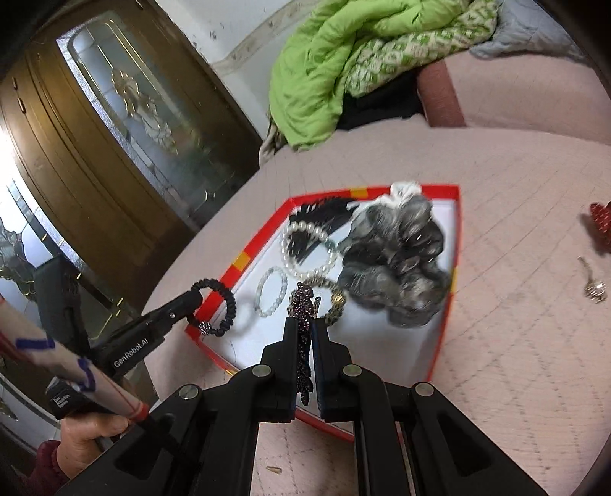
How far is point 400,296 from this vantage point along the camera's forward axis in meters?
0.15

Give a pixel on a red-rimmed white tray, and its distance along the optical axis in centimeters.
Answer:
(443, 314), 15.2 centimeters

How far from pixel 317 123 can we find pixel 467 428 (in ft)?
2.24

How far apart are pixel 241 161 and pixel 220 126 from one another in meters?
0.22

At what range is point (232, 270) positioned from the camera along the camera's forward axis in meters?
0.32

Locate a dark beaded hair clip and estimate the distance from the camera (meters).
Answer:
(304,324), 0.127 meters

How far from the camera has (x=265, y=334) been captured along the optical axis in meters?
0.23

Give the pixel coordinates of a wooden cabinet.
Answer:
(96, 153)

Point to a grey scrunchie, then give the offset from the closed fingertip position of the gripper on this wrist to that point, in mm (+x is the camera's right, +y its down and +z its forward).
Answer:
[397,260], offset (72, -39, 39)

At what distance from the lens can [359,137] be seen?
504mm

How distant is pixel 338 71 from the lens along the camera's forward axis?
19.11 inches

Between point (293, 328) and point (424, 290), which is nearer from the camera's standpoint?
point (293, 328)

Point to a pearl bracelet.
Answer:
(306, 244)

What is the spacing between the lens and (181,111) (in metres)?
0.80

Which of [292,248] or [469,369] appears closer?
[469,369]

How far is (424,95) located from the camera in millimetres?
406

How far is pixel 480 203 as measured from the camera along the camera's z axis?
0.21 metres

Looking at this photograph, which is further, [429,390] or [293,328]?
[293,328]

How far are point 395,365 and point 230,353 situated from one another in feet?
0.57

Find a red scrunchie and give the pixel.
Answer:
(600, 221)

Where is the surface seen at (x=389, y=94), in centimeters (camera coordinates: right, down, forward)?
(23.1, -44.5, 46.4)

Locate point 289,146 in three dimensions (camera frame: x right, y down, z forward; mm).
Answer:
(-42, -400, 732)

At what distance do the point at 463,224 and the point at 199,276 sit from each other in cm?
43.3
